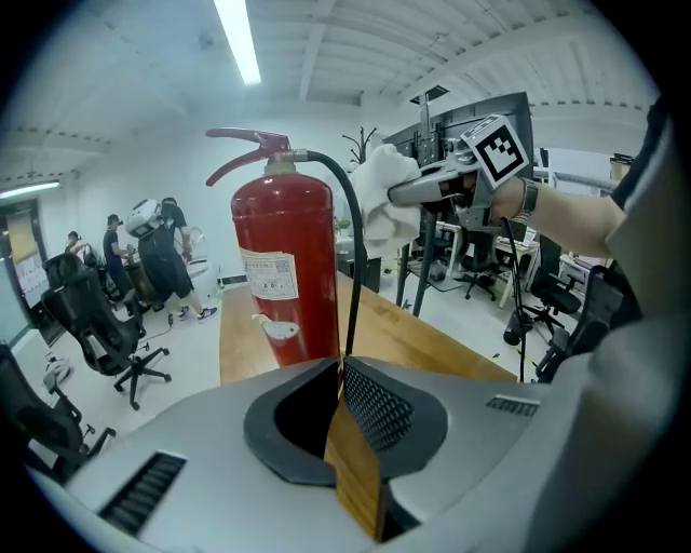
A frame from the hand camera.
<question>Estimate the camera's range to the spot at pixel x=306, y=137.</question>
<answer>1.871 metres</answer>
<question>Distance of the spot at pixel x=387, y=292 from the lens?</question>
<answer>2.046 metres</answer>
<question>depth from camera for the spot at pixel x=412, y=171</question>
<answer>0.207 metres</answer>
